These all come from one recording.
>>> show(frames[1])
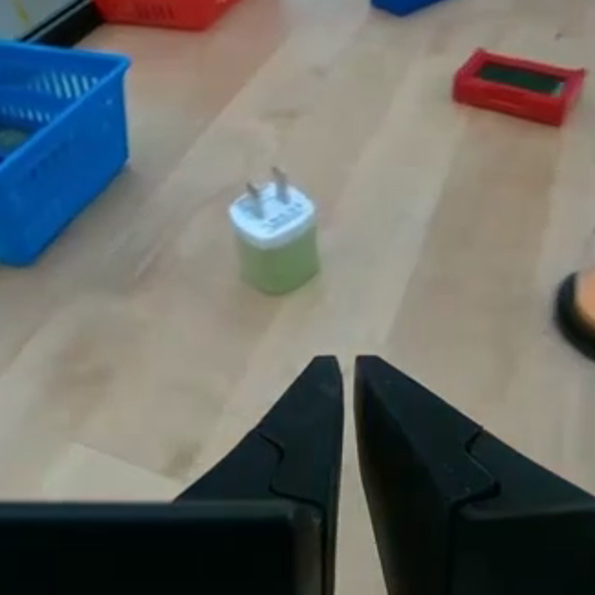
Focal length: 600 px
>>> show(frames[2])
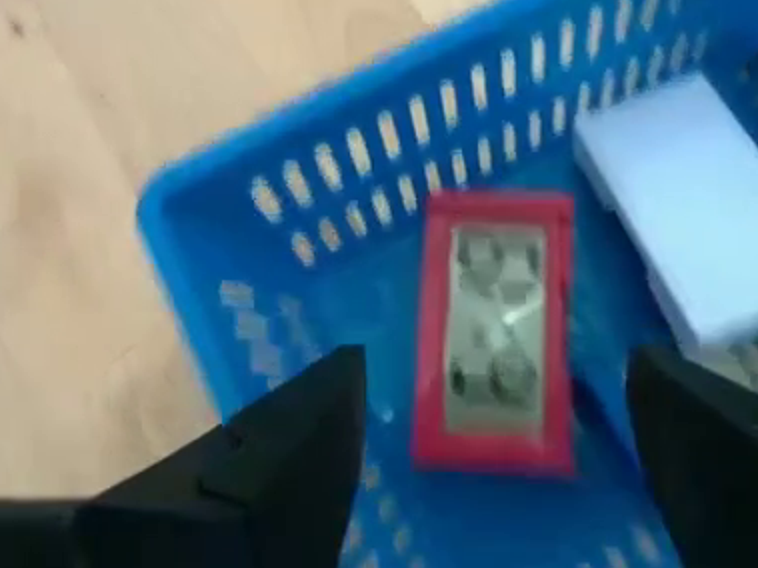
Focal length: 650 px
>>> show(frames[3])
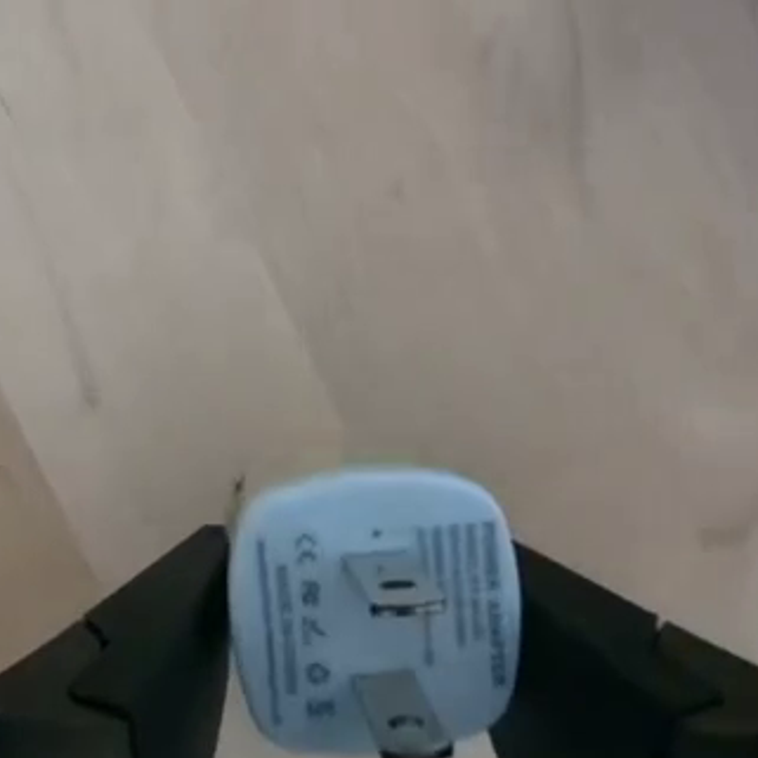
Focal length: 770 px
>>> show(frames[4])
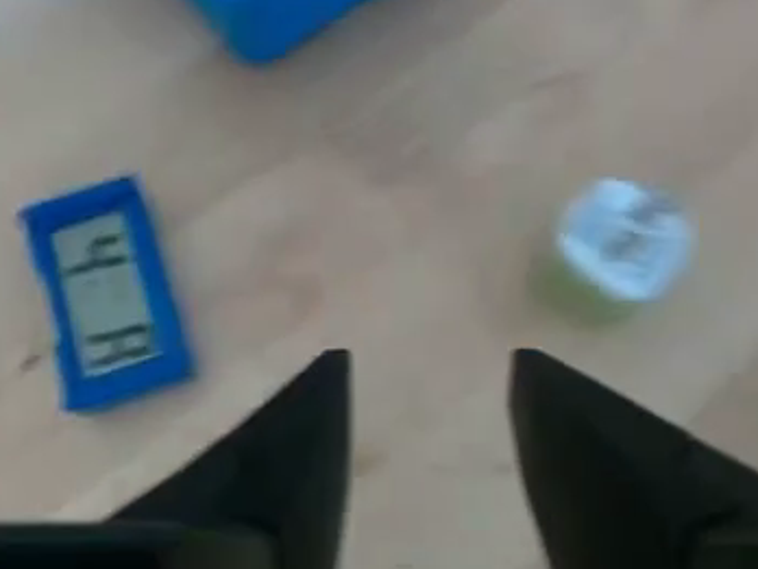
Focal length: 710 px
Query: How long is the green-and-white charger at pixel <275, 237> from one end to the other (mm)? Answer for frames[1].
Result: 46mm
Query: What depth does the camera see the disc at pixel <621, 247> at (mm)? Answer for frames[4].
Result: 184mm
